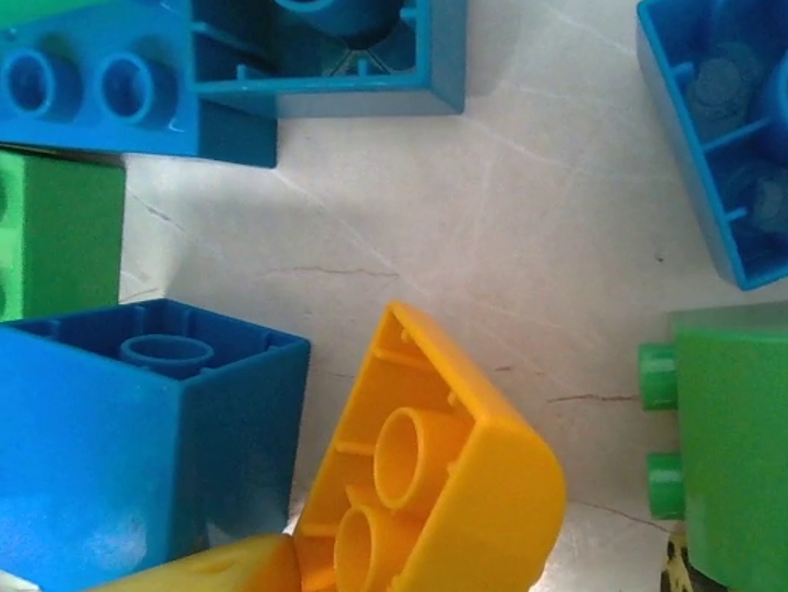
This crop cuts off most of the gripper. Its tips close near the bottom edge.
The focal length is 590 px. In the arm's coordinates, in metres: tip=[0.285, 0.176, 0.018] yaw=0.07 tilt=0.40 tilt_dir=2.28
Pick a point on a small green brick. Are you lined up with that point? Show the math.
Small green brick: at (60, 206)
Going straight down, the gripper lands at: (480, 564)
Error right in the picture ≈ -0.068 m
Error up in the picture ≈ 0.058 m
Picture right, in the arm's axes = (cos(yaw), sin(yaw)) = (cos(0.07), sin(0.07)) = (0.998, 0.070)
Picture up, in the arm's axes = (-sin(yaw), cos(yaw)) = (-0.070, 0.998)
Move = error right · picture right + error up · picture up = -0.068 · (0.998, 0.070) + 0.058 · (-0.070, 0.998) = (-0.072, 0.053) m
Goal = tip + move = (0.285, 0.176) + (-0.072, 0.053) = (0.213, 0.229) m
Distance to move = √((-0.072)² + 0.053²) = 0.089 m
Lined up (within 0.02 m)? 0.089 ≥ 0.02, so no
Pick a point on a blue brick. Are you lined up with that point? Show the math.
Blue brick: at (150, 436)
Going straight down, the gripper lands at: (480, 564)
Error right in the picture ≈ -0.037 m
Error up in the picture ≈ 0.026 m
Picture right, in the arm's axes = (cos(yaw), sin(yaw)) = (cos(0.07), sin(0.07)) = (0.998, 0.070)
Picture up, in the arm's axes = (-sin(yaw), cos(yaw)) = (-0.070, 0.998)
Move = error right · picture right + error up · picture up = -0.037 · (0.998, 0.070) + 0.026 · (-0.070, 0.998) = (-0.039, 0.023) m
Goal = tip + move = (0.285, 0.176) + (-0.039, 0.023) = (0.246, 0.199) m
Distance to move = √((-0.039)² + 0.023²) = 0.045 m
Lined up (within 0.02 m)? 0.045 ≥ 0.02, so no
